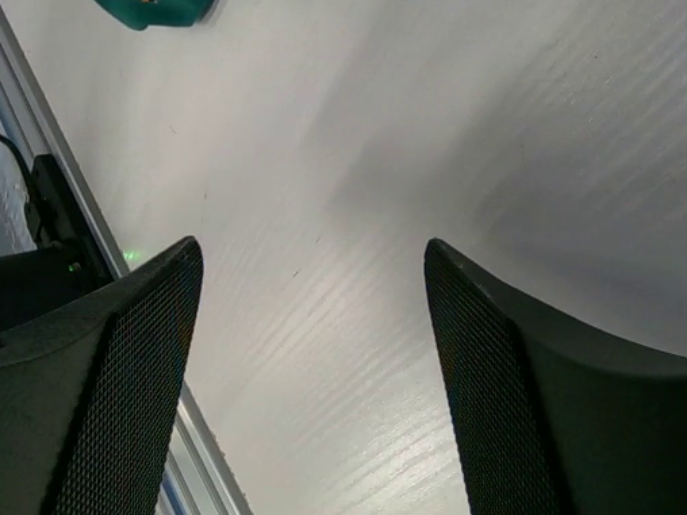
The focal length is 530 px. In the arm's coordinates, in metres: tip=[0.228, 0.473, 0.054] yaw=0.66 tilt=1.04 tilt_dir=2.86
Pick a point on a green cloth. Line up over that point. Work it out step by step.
Green cloth: at (184, 2)
Going straight down, the gripper lands at: (384, 237)
Offset right in the picture: about -0.089 m
Offset up in the picture: about 0.087 m
Picture right, in the arm's axes = (cos(yaw), sin(yaw)) = (cos(0.66), sin(0.66)) = (0.790, 0.613)
Picture up, in the arm's axes = (-sin(yaw), cos(yaw)) = (-0.613, 0.790)
Move = offset right * picture right + offset up * picture up = -0.089 * (0.790, 0.613) + 0.087 * (-0.613, 0.790) = (-0.124, 0.014) m
New position = tip + move = (0.228, 0.473) + (-0.124, 0.014) = (0.104, 0.487) m
Distance to move = sqrt((-0.124)^2 + 0.014^2) = 0.125 m
Lined up to begin with (within 0.02 m)? 0.125 >= 0.02, so no
